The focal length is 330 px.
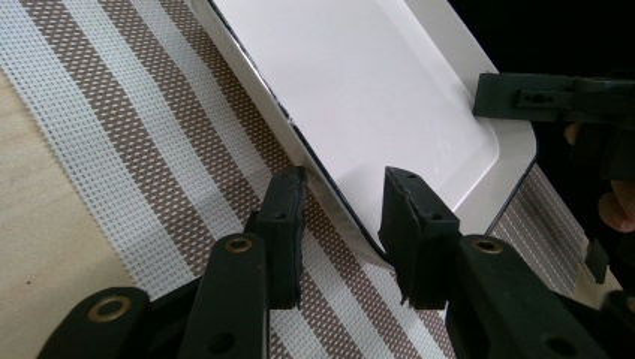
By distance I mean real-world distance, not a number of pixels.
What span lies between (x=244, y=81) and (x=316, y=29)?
2.63 inches

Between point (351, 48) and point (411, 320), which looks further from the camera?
point (351, 48)

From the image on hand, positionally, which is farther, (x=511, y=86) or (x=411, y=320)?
(x=511, y=86)

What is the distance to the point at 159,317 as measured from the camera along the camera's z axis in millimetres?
61

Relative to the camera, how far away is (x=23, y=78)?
96 millimetres

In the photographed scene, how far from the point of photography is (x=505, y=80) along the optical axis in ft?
0.542

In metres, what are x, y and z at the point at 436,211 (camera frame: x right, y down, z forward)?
(0.027, 0.007, 0.074)

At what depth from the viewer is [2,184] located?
8.4 centimetres

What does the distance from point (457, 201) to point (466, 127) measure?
0.151ft

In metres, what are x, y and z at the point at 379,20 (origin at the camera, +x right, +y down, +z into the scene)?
(0.034, -0.089, 0.180)

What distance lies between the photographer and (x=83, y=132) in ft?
0.324

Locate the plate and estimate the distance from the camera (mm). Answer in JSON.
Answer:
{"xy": [375, 83], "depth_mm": 163}

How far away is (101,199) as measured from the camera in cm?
9.5

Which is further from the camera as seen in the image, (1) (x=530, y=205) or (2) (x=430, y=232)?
(1) (x=530, y=205)

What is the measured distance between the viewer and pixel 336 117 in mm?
138

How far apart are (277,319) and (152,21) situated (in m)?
0.123

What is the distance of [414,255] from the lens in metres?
0.075
